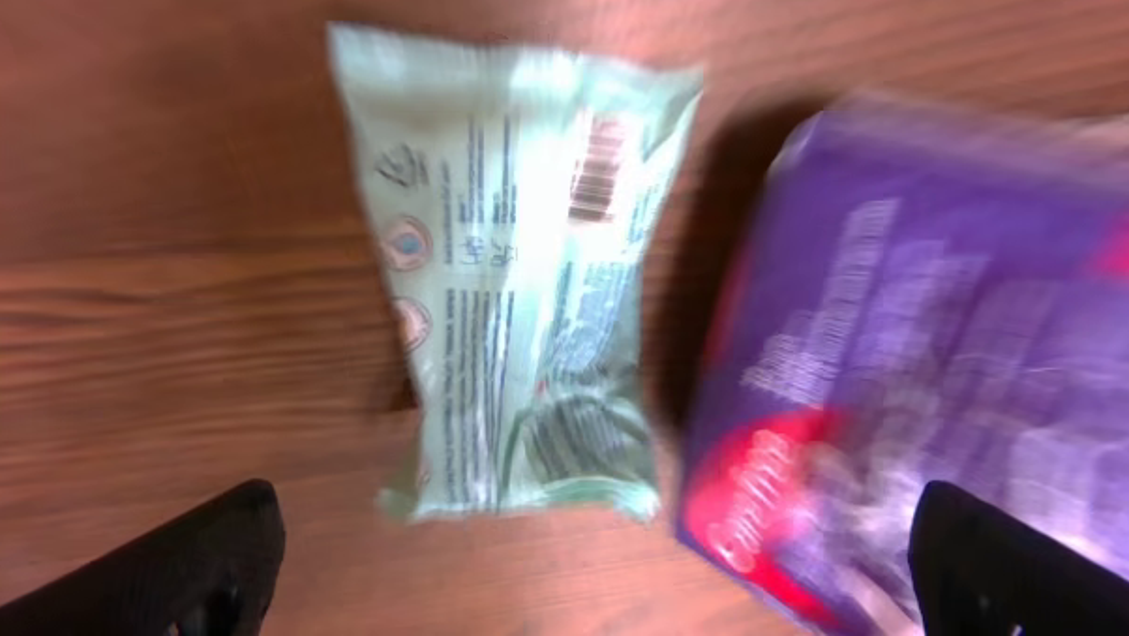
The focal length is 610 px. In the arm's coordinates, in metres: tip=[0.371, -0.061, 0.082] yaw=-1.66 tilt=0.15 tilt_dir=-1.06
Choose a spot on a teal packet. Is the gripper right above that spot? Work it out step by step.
Teal packet: pixel (522, 139)
Spot straight below the gripper: (552, 348)
Gap right in the image ≈ -0.005 m
Gap up in the image ≈ 0.050 m
Image right, in the arm's axes = (cos(yaw), sin(yaw)) = (cos(-1.66), sin(-1.66)) = (-0.089, -0.996)
Image up, in the arm's axes = (-sin(yaw), cos(yaw)) = (0.996, -0.089)
Move = gap right · image right + gap up · image up = -0.005 · (-0.089, -0.996) + 0.050 · (0.996, -0.089) = (0.050, 0.001) m
Target = tip + move = (0.371, -0.061) + (0.050, 0.001) = (0.421, -0.060) m
Distance to move = √(0.050² + 0.001²) = 0.050 m
Lined up (within 0.02 m)? 0.050 ≥ 0.02, so no
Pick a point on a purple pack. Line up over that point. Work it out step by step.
Purple pack: pixel (948, 333)
Spot straight below the gripper: (552, 348)
Gap right in the image ≈ 0.072 m
Gap up in the image ≈ 0.019 m
Image right, in the arm's axes = (cos(yaw), sin(yaw)) = (cos(-1.66), sin(-1.66)) = (-0.089, -0.996)
Image up, in the arm's axes = (-sin(yaw), cos(yaw)) = (0.996, -0.089)
Move = gap right · image right + gap up · image up = 0.072 · (-0.089, -0.996) + 0.019 · (0.996, -0.089) = (0.013, -0.073) m
Target = tip + move = (0.371, -0.061) + (0.013, -0.073) = (0.384, -0.134) m
Distance to move = √(0.013² + (-0.073)²) = 0.074 m
Lined up before moving (within 0.02 m)? 0.074 ≥ 0.02, so no
